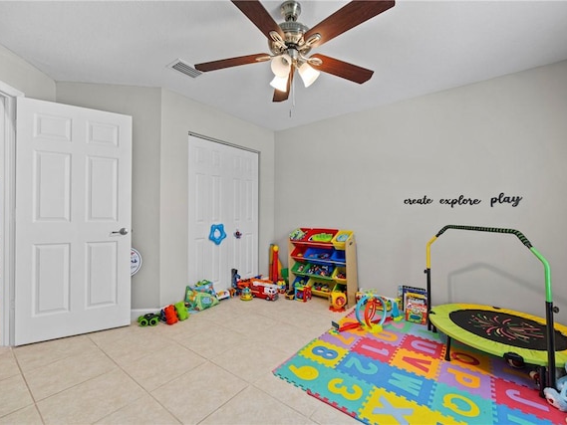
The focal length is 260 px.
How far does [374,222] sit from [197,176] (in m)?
2.39

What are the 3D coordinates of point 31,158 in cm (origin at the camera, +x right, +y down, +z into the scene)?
(-227, -48, 233)

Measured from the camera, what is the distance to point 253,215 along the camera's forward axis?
4261 millimetres

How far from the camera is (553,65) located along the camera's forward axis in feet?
7.87

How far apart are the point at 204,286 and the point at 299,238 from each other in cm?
144

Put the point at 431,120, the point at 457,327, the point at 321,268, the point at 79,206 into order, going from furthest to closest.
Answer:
the point at 321,268 → the point at 431,120 → the point at 79,206 → the point at 457,327

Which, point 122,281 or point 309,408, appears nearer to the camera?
point 309,408

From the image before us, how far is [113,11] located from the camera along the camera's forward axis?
5.88 ft

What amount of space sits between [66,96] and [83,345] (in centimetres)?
253

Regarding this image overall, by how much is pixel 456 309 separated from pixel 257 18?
289 centimetres

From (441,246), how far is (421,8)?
2300mm

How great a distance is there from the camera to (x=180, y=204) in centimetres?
313

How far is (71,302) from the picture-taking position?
247 centimetres

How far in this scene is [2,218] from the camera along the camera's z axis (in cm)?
231

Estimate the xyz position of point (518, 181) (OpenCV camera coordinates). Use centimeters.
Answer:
(229, -30, 256)

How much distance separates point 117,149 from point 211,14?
1672 millimetres

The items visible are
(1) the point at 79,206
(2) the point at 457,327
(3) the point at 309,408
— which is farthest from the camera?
(1) the point at 79,206

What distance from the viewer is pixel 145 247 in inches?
115

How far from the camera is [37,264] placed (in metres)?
2.35

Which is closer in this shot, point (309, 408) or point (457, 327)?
point (309, 408)

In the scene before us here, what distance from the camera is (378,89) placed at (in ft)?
9.56

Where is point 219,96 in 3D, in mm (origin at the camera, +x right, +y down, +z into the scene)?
(-767, -1400, 3122)

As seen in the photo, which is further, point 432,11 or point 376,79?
point 376,79
